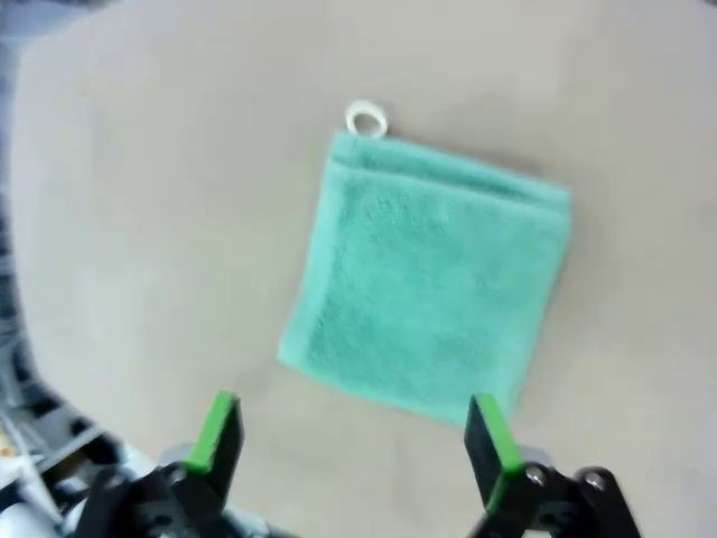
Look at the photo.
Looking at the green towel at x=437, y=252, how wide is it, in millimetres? Around 163 millimetres, I'd say.
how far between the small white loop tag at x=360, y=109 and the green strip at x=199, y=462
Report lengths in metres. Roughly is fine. I'd say 0.24 metres.
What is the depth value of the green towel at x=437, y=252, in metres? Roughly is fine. Somewhere near 0.25 metres.
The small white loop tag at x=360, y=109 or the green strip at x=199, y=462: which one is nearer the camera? The green strip is nearer.
